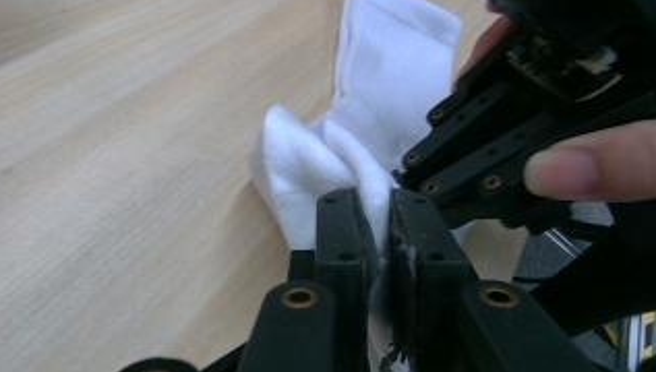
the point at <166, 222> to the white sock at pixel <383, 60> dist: 15.6cm
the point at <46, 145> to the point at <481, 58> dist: 16.5cm
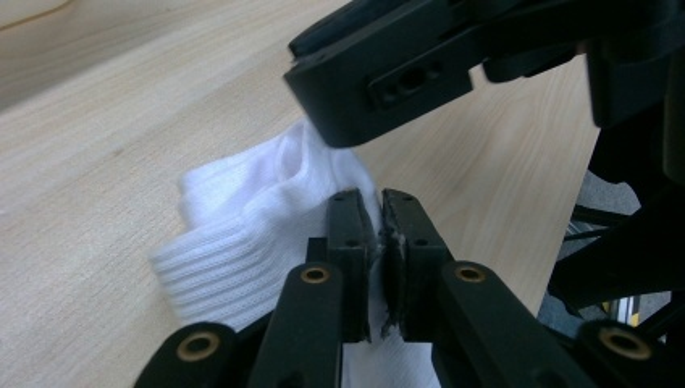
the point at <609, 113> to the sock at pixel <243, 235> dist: 10.5cm
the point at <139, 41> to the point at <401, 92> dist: 13.4cm
